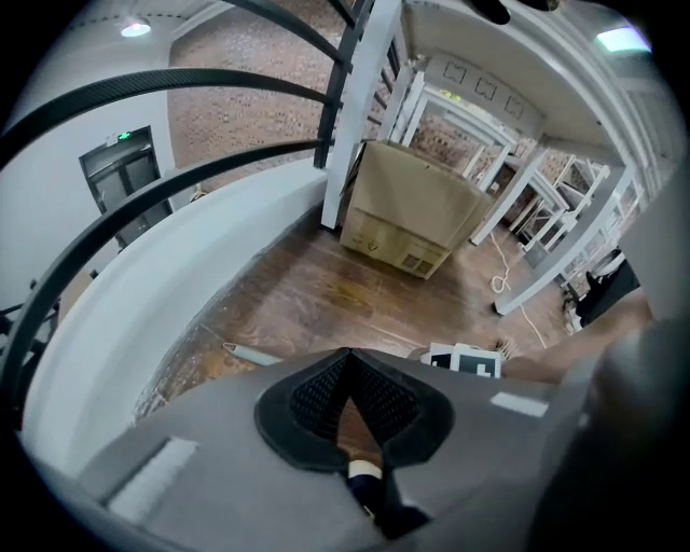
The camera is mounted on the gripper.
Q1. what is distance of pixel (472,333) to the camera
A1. It's about 35.9 cm away.

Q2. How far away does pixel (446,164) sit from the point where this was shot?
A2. Depth: 145.6 cm.

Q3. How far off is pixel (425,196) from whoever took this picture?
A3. Close to 28.5 cm.

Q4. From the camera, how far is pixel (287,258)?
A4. Depth: 39.5 cm.

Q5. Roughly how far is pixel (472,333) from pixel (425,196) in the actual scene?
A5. Best guess: 37.0 cm.

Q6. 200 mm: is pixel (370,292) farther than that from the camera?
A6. yes

